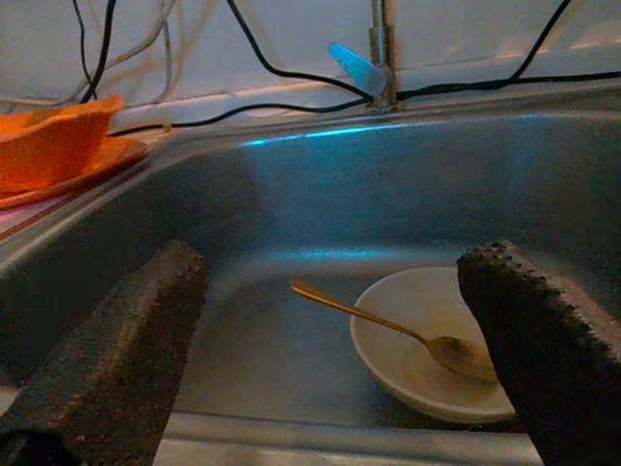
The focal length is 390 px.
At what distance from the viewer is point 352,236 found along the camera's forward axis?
45.5 cm

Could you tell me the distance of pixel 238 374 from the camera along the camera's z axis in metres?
0.355

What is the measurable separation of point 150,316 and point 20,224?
0.956 feet

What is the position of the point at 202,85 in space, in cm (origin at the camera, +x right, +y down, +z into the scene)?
(-14.1, -18.9, 51.1)

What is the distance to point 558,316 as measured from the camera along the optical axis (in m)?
0.068

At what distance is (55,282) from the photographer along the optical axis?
271 millimetres

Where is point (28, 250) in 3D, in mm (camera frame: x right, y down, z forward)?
(-188, 14, 259)

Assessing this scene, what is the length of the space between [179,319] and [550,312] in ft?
0.234

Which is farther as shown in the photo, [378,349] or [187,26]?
[187,26]

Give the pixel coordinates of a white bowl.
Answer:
(396,353)

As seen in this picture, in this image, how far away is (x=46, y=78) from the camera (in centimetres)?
53.3

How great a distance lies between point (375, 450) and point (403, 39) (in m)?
0.451

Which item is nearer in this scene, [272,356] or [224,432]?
[224,432]

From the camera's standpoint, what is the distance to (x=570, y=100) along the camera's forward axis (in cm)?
36.6

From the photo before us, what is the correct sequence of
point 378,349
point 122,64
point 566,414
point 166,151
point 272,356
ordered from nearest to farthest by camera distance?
point 566,414 → point 378,349 → point 272,356 → point 166,151 → point 122,64

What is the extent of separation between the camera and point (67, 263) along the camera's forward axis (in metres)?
0.283

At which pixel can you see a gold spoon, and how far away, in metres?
(369, 316), 0.321 metres

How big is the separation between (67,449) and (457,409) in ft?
0.764

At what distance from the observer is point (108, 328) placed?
2.54 inches
